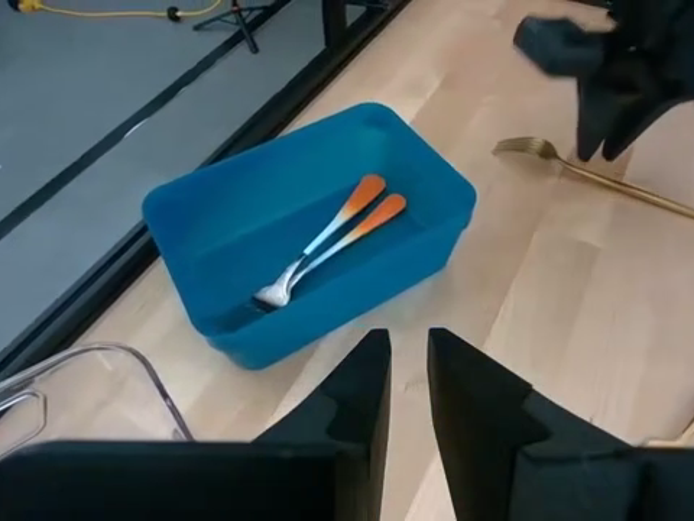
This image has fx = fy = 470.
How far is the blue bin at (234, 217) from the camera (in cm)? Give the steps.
True span ≈ 13.5 cm
Edges: (279, 138), (359, 315)
Span in the image = sqrt((359 - 279)^2 + (315 - 138)^2) = 194 px
Depth = focal length * true span / span in the image = 470 * 13.5 / 194 = 32.7 cm
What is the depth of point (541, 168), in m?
0.39
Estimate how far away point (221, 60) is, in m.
2.00
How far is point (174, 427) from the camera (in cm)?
27.7
